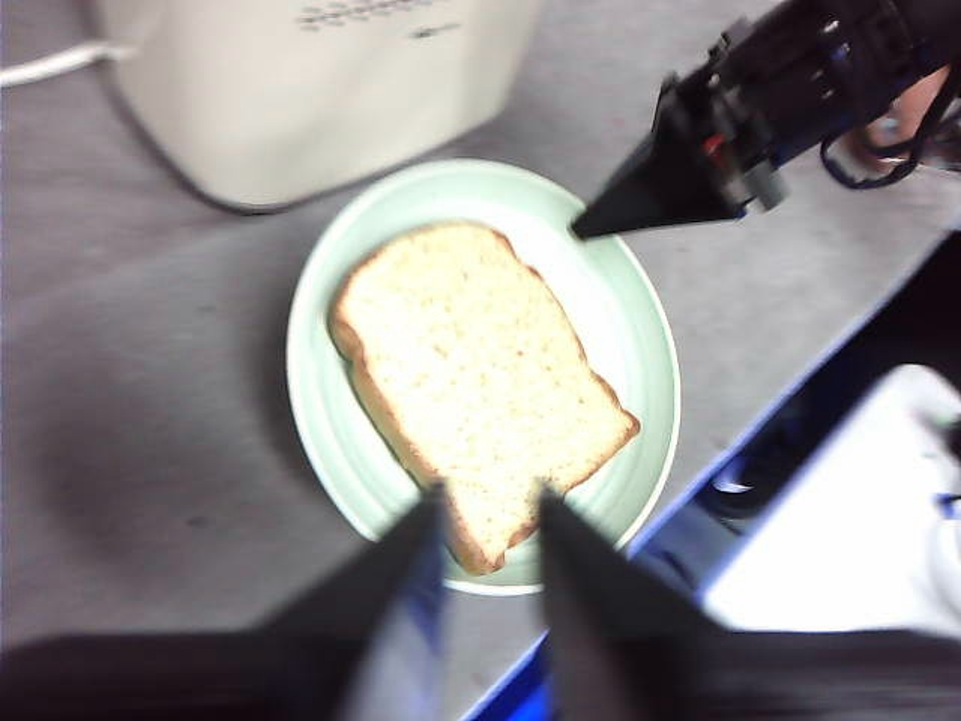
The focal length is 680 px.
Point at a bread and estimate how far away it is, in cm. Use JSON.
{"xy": [472, 376], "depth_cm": 31.2}
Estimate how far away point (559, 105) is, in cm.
55.9
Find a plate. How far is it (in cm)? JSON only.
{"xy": [598, 281], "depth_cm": 36.6}
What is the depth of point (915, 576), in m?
0.44
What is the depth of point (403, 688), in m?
0.09
